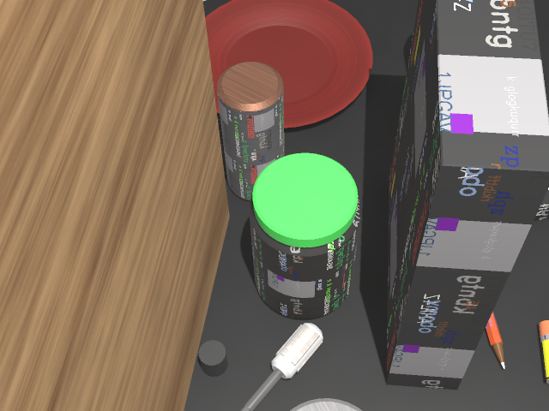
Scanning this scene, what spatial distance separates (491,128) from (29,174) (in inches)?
9.27

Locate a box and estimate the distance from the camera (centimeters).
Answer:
[461, 181], 41.5 centimeters

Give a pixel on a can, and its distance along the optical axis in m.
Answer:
[250,122], 0.652 m

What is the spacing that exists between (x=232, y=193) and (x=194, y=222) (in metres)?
0.169

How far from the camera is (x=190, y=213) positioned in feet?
1.883

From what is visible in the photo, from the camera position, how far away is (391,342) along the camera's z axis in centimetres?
62.6

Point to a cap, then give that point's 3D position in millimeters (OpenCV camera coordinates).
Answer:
[213, 358], at (-48, 120, 641)

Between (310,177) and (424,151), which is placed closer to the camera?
(424,151)

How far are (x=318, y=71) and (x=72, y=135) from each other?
1.735 ft

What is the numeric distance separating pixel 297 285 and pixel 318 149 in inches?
7.58

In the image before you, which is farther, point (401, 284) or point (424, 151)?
point (401, 284)

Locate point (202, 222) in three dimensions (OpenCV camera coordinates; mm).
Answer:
(-54, 13, 621)

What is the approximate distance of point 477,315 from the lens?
53.7 centimetres

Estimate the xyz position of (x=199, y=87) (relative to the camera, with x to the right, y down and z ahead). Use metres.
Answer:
(-0.050, -0.079, 0.550)

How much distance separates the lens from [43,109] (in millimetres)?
298

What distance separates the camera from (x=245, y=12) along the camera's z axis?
2.857 ft

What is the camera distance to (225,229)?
726 mm

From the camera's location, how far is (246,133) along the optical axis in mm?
664

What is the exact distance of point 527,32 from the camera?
45.4 centimetres

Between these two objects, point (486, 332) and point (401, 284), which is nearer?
point (401, 284)

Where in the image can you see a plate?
(298, 49)
